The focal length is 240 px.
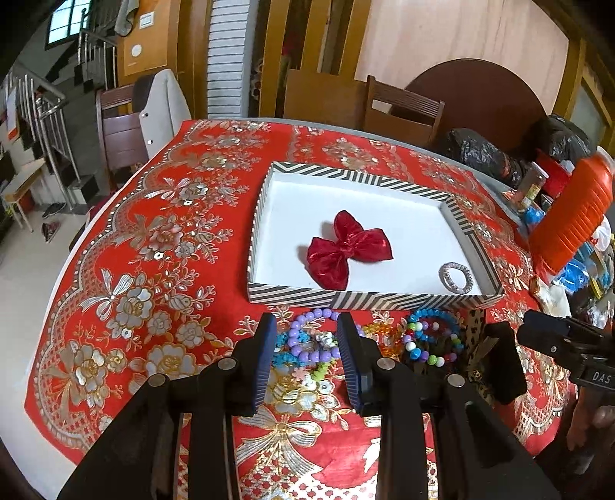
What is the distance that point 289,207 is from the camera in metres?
0.33

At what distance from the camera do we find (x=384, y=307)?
0.23 metres

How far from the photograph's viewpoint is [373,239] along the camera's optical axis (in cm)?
27.7

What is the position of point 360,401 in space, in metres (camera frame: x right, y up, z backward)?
(0.017, -0.046, -0.065)

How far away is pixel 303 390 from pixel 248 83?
51.72 inches

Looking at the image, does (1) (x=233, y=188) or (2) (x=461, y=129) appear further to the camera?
(2) (x=461, y=129)

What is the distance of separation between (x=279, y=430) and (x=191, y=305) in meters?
0.14

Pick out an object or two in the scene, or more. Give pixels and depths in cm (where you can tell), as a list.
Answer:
- striped box (369,300): 21.7 cm
- silver bracelet (456,277)
- orange container (572,215)
- leopard-print bow (474,330): 20.7 cm
- red bow (348,250): 26.5 cm

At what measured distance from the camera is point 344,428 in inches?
6.32

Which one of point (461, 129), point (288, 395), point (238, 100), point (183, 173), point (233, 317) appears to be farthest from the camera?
point (238, 100)

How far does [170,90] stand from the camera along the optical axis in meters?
0.61

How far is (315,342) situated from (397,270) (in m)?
0.14

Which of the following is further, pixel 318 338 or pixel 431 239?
pixel 431 239

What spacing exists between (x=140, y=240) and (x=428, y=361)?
0.36m

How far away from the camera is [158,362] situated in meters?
0.17

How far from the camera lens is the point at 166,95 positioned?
0.61m

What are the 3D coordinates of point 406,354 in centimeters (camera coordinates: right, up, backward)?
(9.6, -9.4, -20.4)

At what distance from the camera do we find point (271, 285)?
7.82 inches
